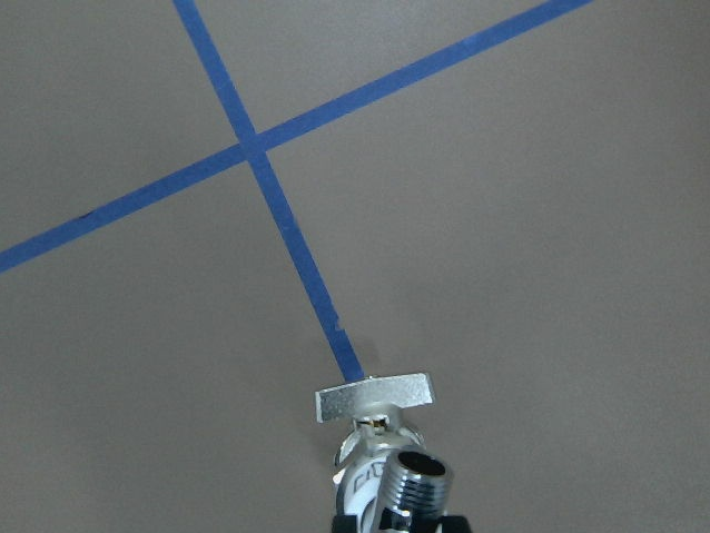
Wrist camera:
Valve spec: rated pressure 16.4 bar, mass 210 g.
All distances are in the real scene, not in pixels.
Straight-line distance, the point at [678, 87] to the point at [534, 427]?
=> roughly 0.187 m
Between the pipe at [420, 475] and the point at [286, 59], what's the distance?
=> Roughly 0.218 m.
Please determine how far apart the point at [435, 317] and the point at [551, 456] are.
=> approx 0.088 m
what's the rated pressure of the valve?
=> 16.4 bar
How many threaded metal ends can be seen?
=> Just one
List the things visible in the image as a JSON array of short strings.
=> ["metal valve with a flat handle and threaded end", "blue lines", "grey surface", "dark gripper tips"]
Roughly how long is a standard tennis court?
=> A standard tennis court is about 23.8 metres long.
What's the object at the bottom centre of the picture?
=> It's a silver metal valve with a flat handle and a threaded end.
